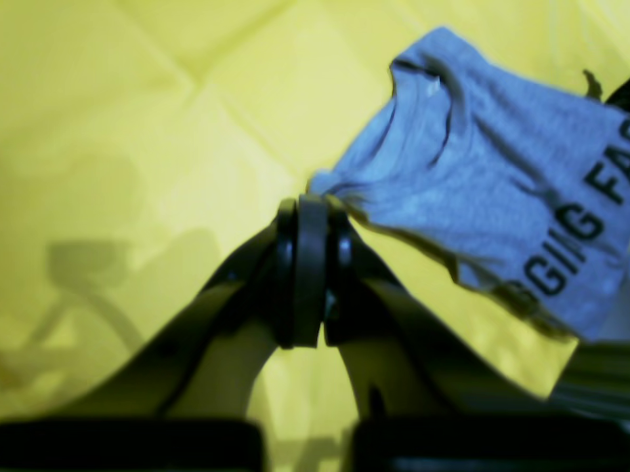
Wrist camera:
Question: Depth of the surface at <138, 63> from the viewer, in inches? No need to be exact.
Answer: around 10in

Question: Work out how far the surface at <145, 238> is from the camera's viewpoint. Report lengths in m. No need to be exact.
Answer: around 0.24m

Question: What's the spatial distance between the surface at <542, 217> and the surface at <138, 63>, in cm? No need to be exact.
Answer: around 35cm

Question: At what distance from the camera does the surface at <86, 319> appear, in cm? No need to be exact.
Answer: around 22cm

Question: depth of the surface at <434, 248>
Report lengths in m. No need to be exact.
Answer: around 0.30m

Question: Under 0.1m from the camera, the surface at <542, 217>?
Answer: no

